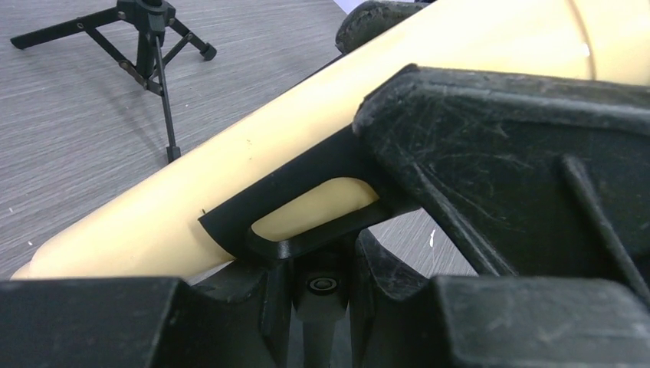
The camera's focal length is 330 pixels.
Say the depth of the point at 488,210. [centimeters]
Approx. 6.3 cm
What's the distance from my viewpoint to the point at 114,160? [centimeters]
Approx. 26.6 cm
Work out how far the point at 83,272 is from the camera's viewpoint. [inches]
Approx. 3.5 in
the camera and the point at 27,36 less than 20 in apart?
Yep
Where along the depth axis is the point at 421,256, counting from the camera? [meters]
Approx. 0.380 m
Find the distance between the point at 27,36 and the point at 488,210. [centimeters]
Approx. 36.6 cm
